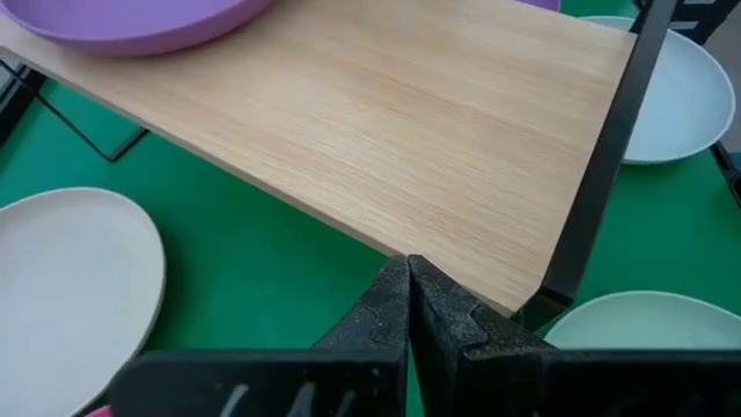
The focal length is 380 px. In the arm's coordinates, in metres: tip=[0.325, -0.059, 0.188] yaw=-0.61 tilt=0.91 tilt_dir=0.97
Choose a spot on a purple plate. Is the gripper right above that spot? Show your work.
Purple plate: at (104, 27)
Spot straight below the gripper: (401, 320)
Offset right in the picture ~ -0.188 m
Offset up in the picture ~ 0.192 m
Picture right, in the arm's axes = (cos(yaw), sin(yaw)) = (cos(-0.61), sin(-0.61)) = (0.820, -0.573)
Picture up, in the arm's axes = (-sin(yaw), cos(yaw)) = (0.573, 0.820)
Move = offset right * picture right + offset up * picture up = -0.188 * (0.820, -0.573) + 0.192 * (0.573, 0.820) = (-0.044, 0.265) m
Target = tip + move = (0.325, -0.059) + (-0.044, 0.265) = (0.281, 0.206) m
Distance to move = sqrt((-0.044)**2 + 0.265**2) = 0.269 m
Lined up (within 0.02 m)? 0.269 >= 0.02, so no
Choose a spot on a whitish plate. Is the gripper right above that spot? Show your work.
Whitish plate: at (688, 109)
Spot straight below the gripper: (401, 320)
Offset right in the picture ~ 0.300 m
Offset up in the picture ~ 0.239 m
Picture right, in the arm's axes = (cos(yaw), sin(yaw)) = (cos(-0.61), sin(-0.61)) = (0.820, -0.573)
Picture up, in the arm's axes = (-sin(yaw), cos(yaw)) = (0.573, 0.820)
Move = offset right * picture right + offset up * picture up = 0.300 * (0.820, -0.573) + 0.239 * (0.573, 0.820) = (0.383, 0.024) m
Target = tip + move = (0.325, -0.059) + (0.383, 0.024) = (0.708, -0.035) m
Distance to move = sqrt(0.383**2 + 0.024**2) = 0.384 m
Lined up (within 0.02 m)? 0.384 >= 0.02, so no
